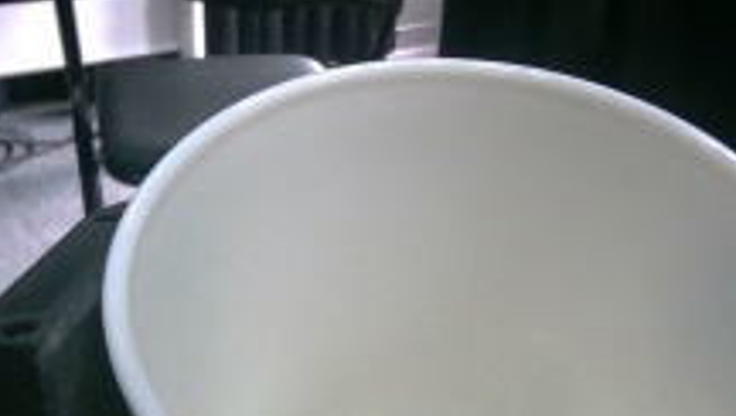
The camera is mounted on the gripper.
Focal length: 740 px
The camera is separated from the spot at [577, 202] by 0.090 m.
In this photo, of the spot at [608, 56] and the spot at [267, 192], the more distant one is the spot at [608, 56].
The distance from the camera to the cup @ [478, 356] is 0.105 m.
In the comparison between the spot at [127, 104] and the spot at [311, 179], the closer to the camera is the spot at [311, 179].
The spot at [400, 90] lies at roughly 0.087 m from the camera.
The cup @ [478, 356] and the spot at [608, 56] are 1.436 m apart.
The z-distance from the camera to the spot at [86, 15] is 1.662 m.
